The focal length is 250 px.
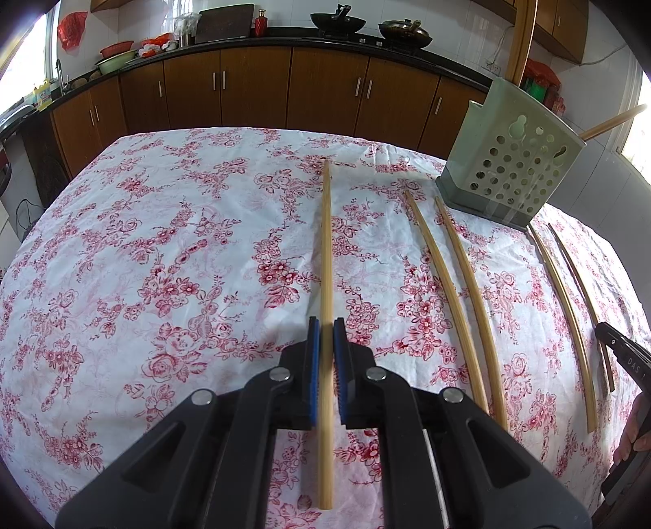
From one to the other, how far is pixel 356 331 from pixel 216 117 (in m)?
1.47

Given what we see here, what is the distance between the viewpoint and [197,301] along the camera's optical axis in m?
0.13

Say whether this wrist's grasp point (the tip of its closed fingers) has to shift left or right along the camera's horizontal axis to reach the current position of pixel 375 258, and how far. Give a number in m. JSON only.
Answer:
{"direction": "right", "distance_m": 0.035}

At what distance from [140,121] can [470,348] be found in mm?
1869

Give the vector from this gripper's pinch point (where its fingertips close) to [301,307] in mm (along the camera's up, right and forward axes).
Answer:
(12, -12, 6)

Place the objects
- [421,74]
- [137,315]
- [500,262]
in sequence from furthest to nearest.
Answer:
1. [421,74]
2. [500,262]
3. [137,315]

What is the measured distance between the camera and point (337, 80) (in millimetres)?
987

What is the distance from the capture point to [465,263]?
0.17 meters

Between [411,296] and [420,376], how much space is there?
0.05 m

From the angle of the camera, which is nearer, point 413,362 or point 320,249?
point 413,362

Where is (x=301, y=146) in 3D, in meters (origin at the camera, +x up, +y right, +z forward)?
(0.134, -0.025, 0.259)

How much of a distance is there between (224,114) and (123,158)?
117.8cm

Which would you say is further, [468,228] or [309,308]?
[468,228]

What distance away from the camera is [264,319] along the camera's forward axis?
5.06 inches

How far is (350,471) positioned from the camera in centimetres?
8.5

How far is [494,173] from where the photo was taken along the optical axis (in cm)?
18.7

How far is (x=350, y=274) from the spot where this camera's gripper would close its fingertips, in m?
0.04

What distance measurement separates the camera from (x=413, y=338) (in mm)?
133

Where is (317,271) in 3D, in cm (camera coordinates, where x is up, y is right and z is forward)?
(-0.3, -0.4, 15.3)

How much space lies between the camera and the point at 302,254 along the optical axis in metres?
0.16

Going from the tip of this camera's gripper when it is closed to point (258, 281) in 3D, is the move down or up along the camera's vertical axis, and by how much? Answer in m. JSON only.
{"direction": "up", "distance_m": 0.025}

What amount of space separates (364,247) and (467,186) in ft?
0.44

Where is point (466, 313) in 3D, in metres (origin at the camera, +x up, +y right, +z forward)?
(-0.033, 0.097, 0.148)

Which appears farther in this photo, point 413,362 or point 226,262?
point 226,262

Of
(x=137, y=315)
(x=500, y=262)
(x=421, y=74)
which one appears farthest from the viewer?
(x=421, y=74)

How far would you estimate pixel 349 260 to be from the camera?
16.2 centimetres

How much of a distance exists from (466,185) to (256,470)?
25.8cm
